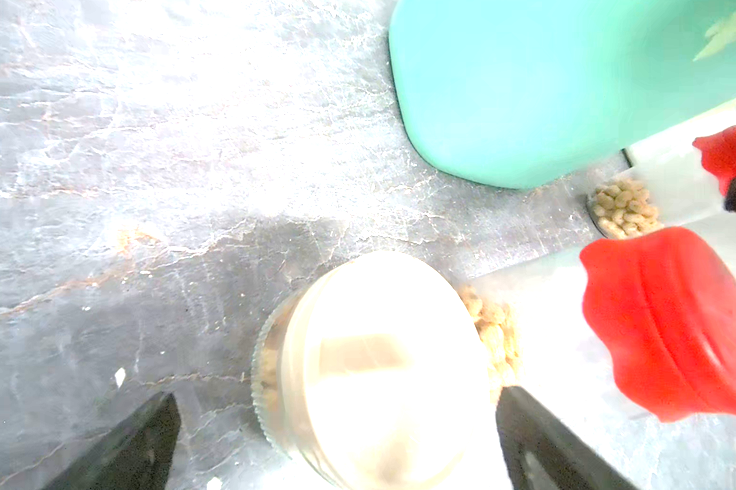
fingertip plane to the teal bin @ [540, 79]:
14.0 centimeters
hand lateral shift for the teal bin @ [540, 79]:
Right by 12.0 centimeters
